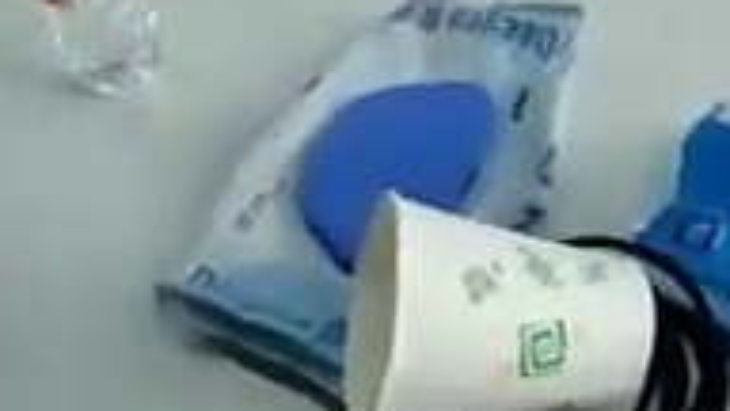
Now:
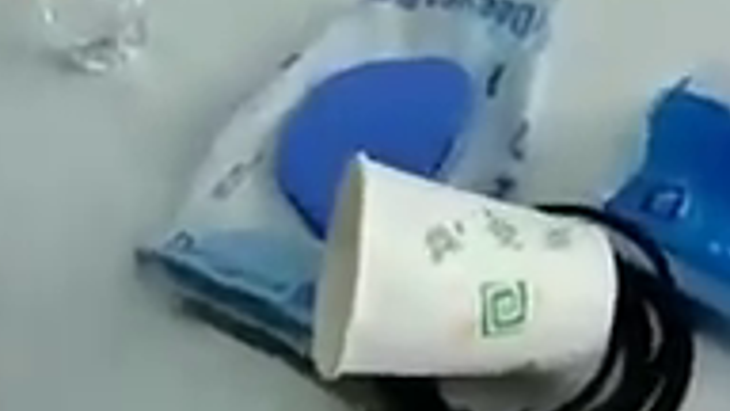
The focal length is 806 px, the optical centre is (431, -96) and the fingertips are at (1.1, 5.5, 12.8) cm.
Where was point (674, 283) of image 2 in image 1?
[712, 316]
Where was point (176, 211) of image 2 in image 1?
[197, 243]
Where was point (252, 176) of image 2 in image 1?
[274, 206]
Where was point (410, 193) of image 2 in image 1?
[444, 232]
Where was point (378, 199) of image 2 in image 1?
[413, 240]
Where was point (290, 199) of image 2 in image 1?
[313, 230]
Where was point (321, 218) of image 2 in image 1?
[347, 253]
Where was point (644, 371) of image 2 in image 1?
[680, 407]
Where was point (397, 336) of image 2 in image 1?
[434, 380]
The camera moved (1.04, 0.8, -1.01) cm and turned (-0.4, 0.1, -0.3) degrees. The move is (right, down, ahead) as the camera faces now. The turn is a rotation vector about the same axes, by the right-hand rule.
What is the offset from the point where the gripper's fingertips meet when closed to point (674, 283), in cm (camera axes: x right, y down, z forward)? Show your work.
In image 1: (712, 316)
Lens distortion: too large to triangulate
Depth ≈ 27.0 cm
Right of the camera ≈ 9.2 cm
Down from the camera ≈ 14.3 cm
Offset = (right, down, depth) − fingertips = (9.2, 14.3, 27.0) − (1.1, 5.5, 12.8) = (8.1, 8.8, 14.2) cm
Between the fingers? no
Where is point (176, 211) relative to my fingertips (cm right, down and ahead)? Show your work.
In image 1: (197, 243)
Lens distortion: too large to triangulate
Depth ≈ 34.0 cm
Right of the camera ≈ -11.8 cm
Down from the camera ≈ 14.2 cm
Offset = (right, down, depth) − fingertips = (-11.8, 14.2, 34.0) − (1.1, 5.5, 12.8) = (-12.9, 8.7, 21.2) cm
Between the fingers? no
